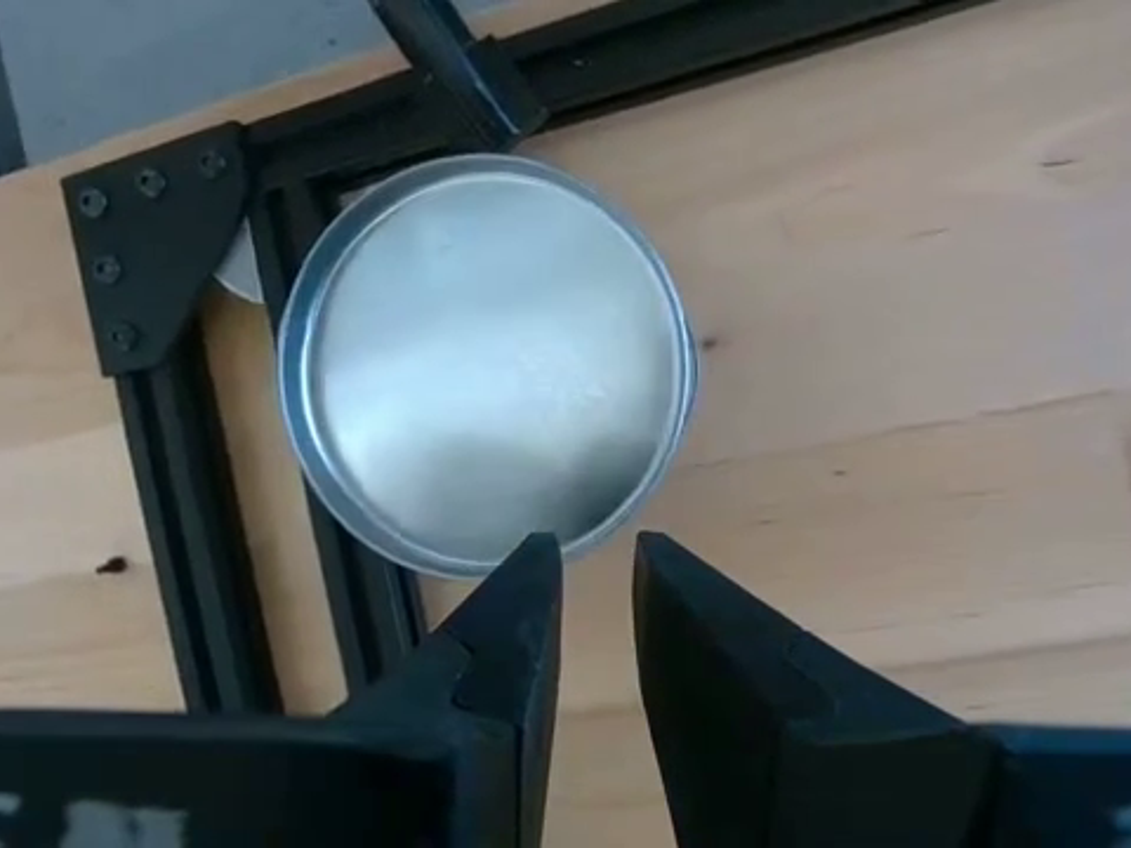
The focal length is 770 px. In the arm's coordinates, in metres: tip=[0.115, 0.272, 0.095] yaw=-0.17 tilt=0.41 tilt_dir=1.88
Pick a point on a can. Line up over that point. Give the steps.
Can: at (484, 356)
Spot straight below the gripper: (597, 554)
Error right in the image ~ -0.019 m
Error up in the image ~ 0.031 m
Image right, in the arm's axes = (cos(yaw), sin(yaw)) = (cos(-0.17), sin(-0.17)) = (0.986, -0.169)
Image up, in the arm's axes = (-sin(yaw), cos(yaw)) = (0.169, 0.986)
Move = error right * image right + error up * image up = -0.019 * (0.986, -0.169) + 0.031 * (0.169, 0.986) = (-0.013, 0.034) m
Target = tip + move = (0.115, 0.272) + (-0.013, 0.034) = (0.102, 0.306) m
Distance to move = sqrt((-0.013)**2 + 0.034**2) = 0.036 m
Lined up before moving (within 0.02 m)? 0.036 >= 0.02, so no
